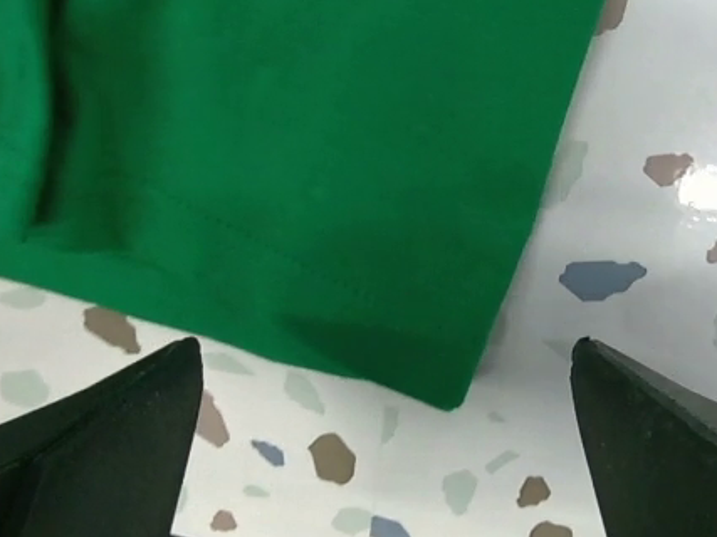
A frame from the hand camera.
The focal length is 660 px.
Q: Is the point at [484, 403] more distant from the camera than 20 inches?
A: no
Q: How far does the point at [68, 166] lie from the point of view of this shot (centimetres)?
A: 17.4 centimetres from the camera.
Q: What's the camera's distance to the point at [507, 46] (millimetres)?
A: It's roughly 140 millimetres from the lens.
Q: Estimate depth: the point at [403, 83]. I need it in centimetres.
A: 14.9 centimetres or so.
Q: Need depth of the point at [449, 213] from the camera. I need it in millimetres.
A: Maybe 158 millimetres.
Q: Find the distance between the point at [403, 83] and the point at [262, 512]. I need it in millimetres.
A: Roughly 146 millimetres.
